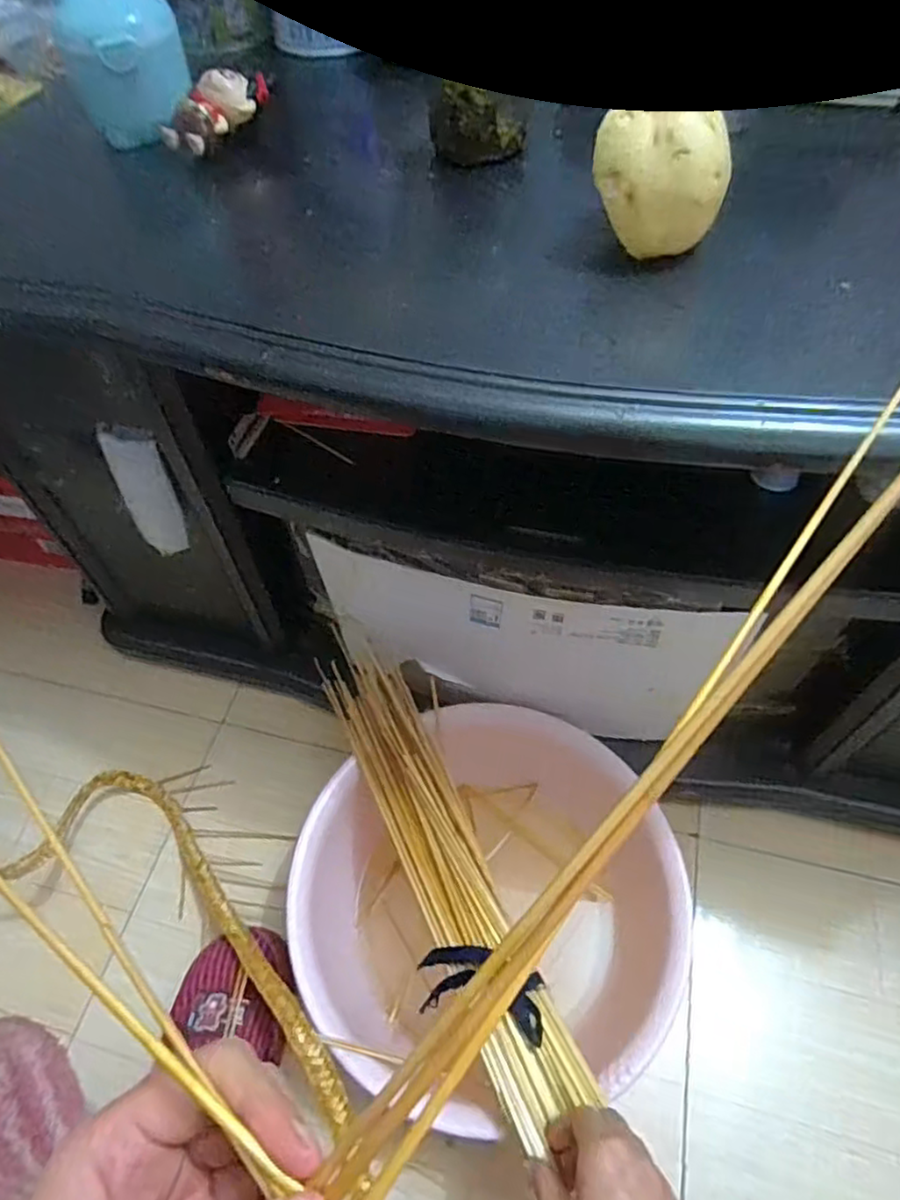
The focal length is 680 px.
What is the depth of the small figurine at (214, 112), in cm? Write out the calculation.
Edges: (260, 72), (192, 155)
True span ≈ 8.6 cm
Apparent span = √((260 - 192)² + (155 - 72)²) = 107 px
Depth = focal length × true span / apparent span = 680 × 8.6 / 107 = 54.7 cm
